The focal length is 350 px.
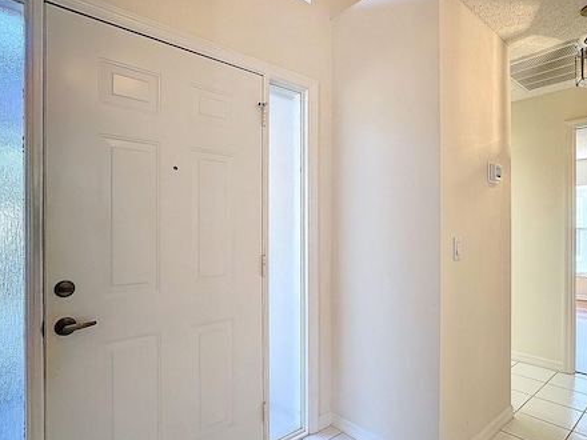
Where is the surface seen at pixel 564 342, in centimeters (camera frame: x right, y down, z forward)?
(237, 106, 281)

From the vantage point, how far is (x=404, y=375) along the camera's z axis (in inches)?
72.1

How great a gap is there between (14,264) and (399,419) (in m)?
1.89

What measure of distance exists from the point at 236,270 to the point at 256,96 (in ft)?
3.07

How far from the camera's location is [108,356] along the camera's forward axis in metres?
1.53

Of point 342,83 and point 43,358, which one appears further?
point 342,83

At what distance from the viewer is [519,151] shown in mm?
3223

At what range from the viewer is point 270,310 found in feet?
7.06

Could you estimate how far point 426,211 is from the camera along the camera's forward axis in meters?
1.75

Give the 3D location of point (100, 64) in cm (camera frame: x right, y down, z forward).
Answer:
(-76, -63, 154)

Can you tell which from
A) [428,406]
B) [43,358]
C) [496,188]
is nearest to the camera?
[43,358]

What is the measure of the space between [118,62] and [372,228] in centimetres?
145

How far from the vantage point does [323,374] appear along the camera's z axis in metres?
2.22

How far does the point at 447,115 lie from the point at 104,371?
1941 mm

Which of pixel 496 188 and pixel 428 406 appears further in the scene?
pixel 496 188

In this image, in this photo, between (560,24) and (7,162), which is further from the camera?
(560,24)

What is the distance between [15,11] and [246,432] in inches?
82.6

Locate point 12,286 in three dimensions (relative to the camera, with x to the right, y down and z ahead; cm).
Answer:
(-101, 25, 140)

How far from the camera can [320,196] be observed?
2228 millimetres

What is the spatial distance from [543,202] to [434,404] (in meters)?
2.32

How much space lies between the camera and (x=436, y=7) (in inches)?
67.5

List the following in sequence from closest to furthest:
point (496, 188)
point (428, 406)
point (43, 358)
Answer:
point (43, 358), point (428, 406), point (496, 188)

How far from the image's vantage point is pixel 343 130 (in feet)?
7.27
